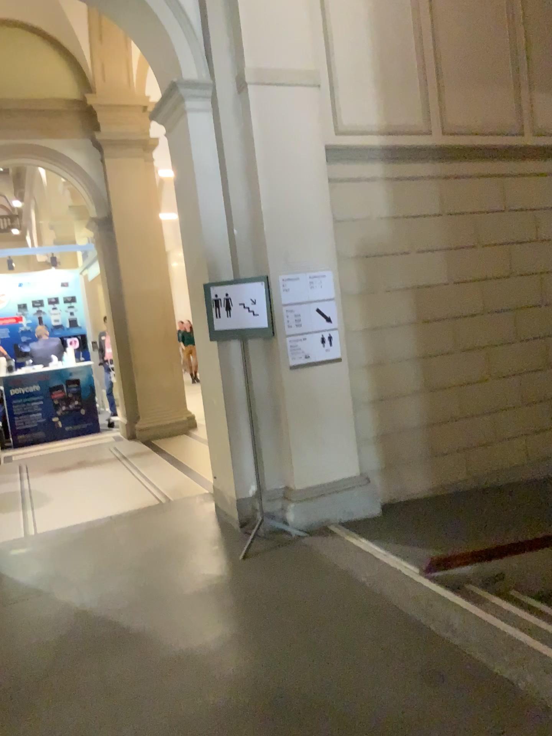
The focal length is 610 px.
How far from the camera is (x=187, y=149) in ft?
14.7

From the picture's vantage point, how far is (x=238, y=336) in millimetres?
4289

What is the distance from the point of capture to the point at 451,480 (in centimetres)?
496

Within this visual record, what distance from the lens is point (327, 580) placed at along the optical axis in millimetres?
3520

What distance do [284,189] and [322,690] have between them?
10.3 ft

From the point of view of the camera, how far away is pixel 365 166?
4.75 meters

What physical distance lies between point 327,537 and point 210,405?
4.47 ft

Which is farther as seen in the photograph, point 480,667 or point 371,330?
point 371,330

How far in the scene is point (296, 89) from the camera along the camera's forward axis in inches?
170

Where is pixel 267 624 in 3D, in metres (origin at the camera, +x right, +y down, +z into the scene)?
(-0.05, 1.30, 3.10)

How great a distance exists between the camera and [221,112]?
4344 mm

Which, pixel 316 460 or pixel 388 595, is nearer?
pixel 388 595

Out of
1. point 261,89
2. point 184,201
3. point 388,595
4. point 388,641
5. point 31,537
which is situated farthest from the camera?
point 31,537

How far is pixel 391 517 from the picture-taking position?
4.47m

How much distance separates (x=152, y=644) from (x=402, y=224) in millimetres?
3498

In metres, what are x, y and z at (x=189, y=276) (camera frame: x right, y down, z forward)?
(-0.65, -0.67, 4.59)

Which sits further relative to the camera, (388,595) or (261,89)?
(261,89)

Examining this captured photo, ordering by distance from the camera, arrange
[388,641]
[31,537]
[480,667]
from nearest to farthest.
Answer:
[480,667] → [388,641] → [31,537]

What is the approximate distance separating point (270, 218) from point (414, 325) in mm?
1465

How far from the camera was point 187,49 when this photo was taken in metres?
4.31

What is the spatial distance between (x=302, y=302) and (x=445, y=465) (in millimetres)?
1815

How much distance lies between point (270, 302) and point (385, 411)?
53.0 inches

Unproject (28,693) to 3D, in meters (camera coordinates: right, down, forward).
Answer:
(-1.12, 1.47, 2.76)
